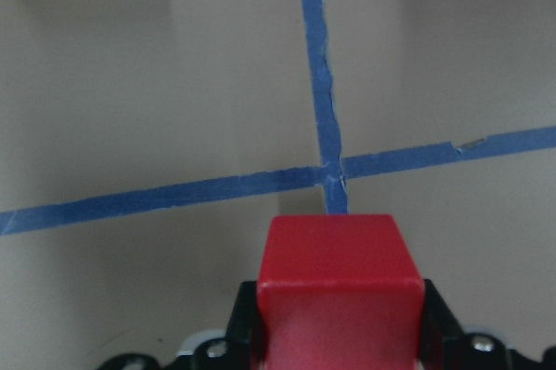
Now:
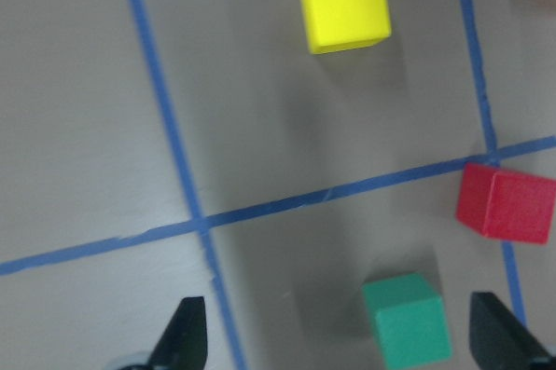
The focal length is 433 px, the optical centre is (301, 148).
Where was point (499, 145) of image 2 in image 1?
[344, 153]
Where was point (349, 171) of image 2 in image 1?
[55, 181]
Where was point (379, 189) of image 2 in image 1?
[115, 217]
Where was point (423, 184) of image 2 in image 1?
[199, 212]
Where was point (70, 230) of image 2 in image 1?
out of view
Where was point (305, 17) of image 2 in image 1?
out of view
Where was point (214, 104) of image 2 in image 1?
out of view
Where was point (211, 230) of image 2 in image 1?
out of view
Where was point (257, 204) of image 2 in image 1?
out of view
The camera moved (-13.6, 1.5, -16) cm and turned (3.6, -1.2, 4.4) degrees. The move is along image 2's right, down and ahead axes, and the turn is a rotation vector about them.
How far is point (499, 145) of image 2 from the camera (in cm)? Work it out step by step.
Same point in image 1: (344, 153)
Lens distortion: small
Without the rotation = (344, 153) rotated by (-3.6, 1.2, -4.4) degrees = (355, 177)
Shift in x = 355 - 499 = -144 px
Pixels from centre = 355 - 301 = 54 px
Depth = (focal length * move right - pixels from centre * move ahead) / shift = (433 * (-13.6) - 54 * (-16)) / (-144) = (-5888.8 - (-864)) / (-144) = -5024.8 / (-144) = 34.9 cm
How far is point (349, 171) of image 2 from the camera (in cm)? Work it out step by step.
Same point in image 1: (55, 181)
Lens distortion: small
Without the rotation = (55, 181) rotated by (-3.6, 1.2, -4.4) degrees = (69, 226)
Shift in x = 69 - 349 = -280 px
Pixels from centre = 69 - 301 = -232 px
Depth = (focal length * move right - pixels from centre * move ahead) / shift = (433 * (-13.6) - (-232) * (-16)) / (-280) = (-5888.8 - 3712) / (-280) = -9600.8 / (-280) = 34.3 cm
